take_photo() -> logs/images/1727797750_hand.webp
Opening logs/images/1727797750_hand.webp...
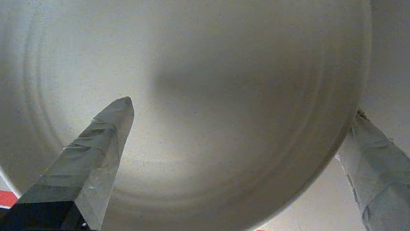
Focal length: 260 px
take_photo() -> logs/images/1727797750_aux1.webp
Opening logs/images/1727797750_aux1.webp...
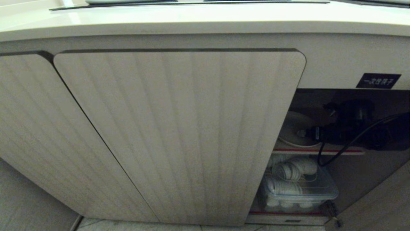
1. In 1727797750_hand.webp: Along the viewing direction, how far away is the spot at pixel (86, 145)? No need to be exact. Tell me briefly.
95 mm or so.
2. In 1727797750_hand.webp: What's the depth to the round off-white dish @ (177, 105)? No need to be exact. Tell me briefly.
About 148 mm from the camera.
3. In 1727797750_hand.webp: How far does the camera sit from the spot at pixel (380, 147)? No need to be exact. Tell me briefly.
It's 89 mm away.
